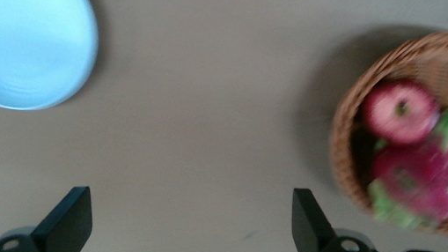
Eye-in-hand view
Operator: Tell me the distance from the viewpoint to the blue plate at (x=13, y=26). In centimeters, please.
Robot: 41.0cm
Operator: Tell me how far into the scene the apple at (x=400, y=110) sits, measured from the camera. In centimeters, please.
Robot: 35.5cm
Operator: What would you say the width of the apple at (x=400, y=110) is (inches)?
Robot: 2.9in
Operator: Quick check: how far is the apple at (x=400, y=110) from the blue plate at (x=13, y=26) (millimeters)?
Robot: 452mm
